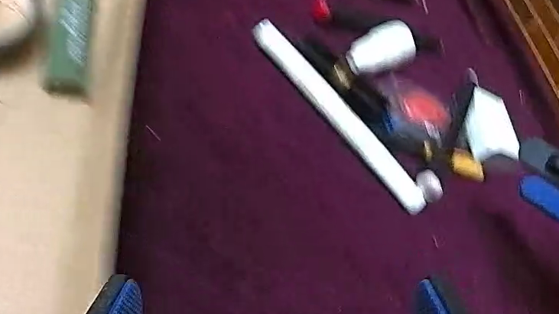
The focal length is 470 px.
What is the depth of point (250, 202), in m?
0.23
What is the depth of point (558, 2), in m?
0.98
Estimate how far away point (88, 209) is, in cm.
16.9
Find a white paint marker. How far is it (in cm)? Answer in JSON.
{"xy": [272, 40], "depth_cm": 27.7}
